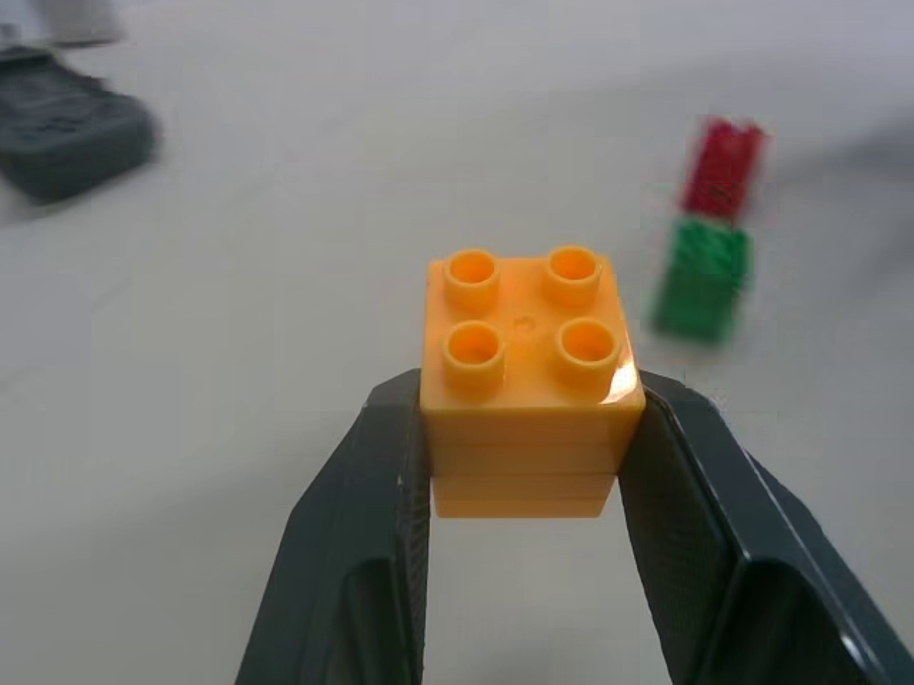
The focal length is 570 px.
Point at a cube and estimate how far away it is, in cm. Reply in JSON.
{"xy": [526, 376], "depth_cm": 8.2}
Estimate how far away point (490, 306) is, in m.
0.09
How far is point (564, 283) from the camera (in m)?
0.09
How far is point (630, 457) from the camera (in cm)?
8.6
